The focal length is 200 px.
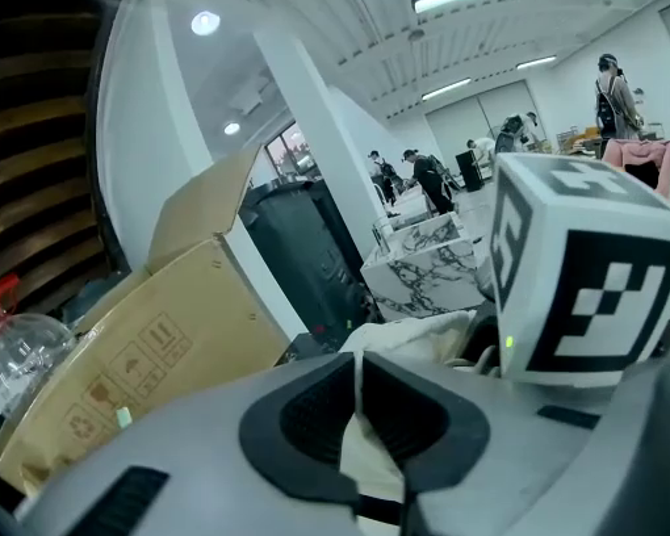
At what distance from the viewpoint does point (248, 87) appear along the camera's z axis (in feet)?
13.108

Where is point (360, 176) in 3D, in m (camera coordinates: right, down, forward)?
(0.153, -0.574, 1.160)

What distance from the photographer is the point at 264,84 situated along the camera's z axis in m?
4.130

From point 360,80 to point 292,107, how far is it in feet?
8.602

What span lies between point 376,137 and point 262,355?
5690mm

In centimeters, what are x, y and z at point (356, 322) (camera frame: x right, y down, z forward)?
(12.3, 31.9, 113.2)

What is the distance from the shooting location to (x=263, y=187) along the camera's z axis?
2.769 feet

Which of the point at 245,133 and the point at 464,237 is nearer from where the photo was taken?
the point at 464,237

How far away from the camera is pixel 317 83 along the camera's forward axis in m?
1.000

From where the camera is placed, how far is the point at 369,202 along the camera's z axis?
1.218m

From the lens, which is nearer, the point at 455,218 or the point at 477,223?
the point at 455,218

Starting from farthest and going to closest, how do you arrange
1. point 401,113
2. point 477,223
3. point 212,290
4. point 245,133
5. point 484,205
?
point 245,133, point 401,113, point 484,205, point 477,223, point 212,290

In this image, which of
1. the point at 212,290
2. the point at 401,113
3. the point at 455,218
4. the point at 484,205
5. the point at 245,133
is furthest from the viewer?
the point at 245,133

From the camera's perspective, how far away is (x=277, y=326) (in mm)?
716

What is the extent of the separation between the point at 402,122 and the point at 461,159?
200.9 cm

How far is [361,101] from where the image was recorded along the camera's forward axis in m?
3.271

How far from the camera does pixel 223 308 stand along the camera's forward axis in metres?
0.330

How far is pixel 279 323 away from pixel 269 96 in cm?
680.1

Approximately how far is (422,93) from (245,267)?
5625 mm

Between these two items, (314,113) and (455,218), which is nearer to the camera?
(455,218)

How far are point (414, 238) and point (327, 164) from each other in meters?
0.734

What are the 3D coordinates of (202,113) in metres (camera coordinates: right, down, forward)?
(-3.809, -4.194, 4.147)

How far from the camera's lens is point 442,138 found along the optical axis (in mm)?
4360
